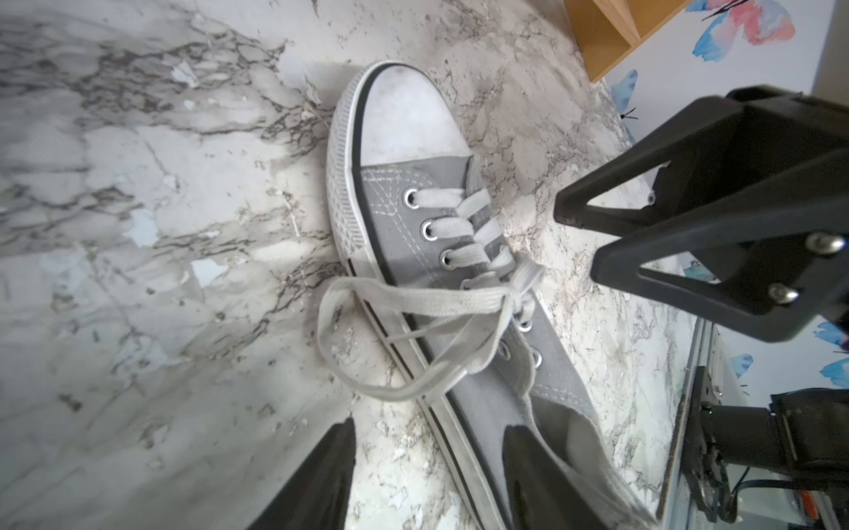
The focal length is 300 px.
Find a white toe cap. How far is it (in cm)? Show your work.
Pixel: (411, 129)
Edge pixels: (407, 66), (416, 159)
Apparent size = sqrt((416 - 407)**2 + (159 - 66)**2) = 93 px
Actual size ~ 4.7 cm
Depth = focal length * actual size / apparent size = 300 * 4.7 / 93 = 15.2 cm
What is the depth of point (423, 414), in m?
0.154
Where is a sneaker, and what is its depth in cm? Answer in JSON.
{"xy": [405, 173], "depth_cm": 13.4}
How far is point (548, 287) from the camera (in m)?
0.258
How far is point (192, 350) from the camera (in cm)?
10.5
